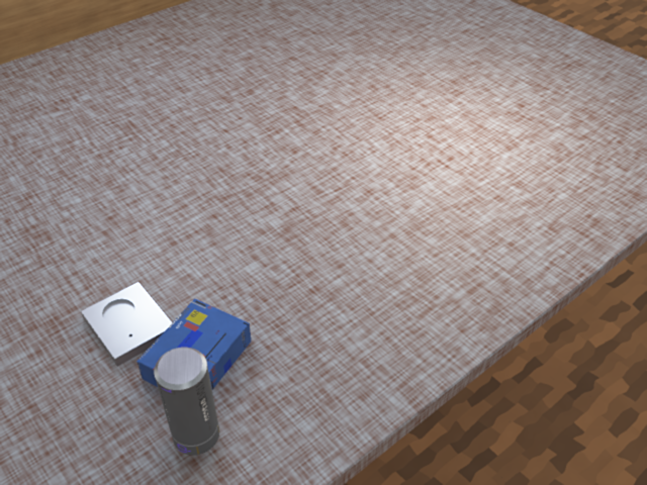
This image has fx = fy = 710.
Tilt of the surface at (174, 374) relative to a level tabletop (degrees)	0
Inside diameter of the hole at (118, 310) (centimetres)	4
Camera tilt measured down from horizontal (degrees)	44
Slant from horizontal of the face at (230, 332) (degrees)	0
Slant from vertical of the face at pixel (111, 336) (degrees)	90
